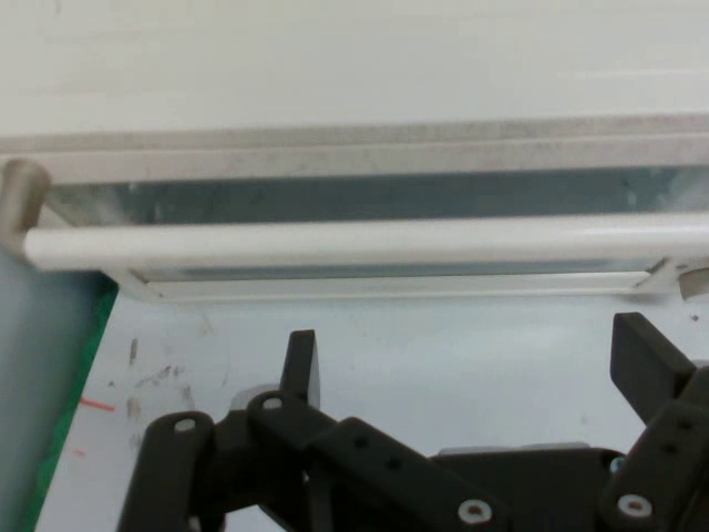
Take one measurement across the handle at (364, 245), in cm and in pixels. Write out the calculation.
Physical size ≈ 2.1 cm
Endpoints: (364, 222), (365, 265)
Size in the image = sqrt((365 - 364)^2 + (265 - 222)^2) = 43 px
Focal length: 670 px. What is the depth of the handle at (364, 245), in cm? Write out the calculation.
Depth = focal length * physical size / size in the image = 670 * 2.1 / 43 = 32.7 cm
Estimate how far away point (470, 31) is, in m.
0.321
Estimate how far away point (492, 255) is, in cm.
32.8
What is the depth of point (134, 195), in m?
0.447
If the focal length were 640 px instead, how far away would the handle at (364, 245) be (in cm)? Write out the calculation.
Depth = focal length * physical size / size in the image = 640 * 2.1 / 43 = 31.3 cm
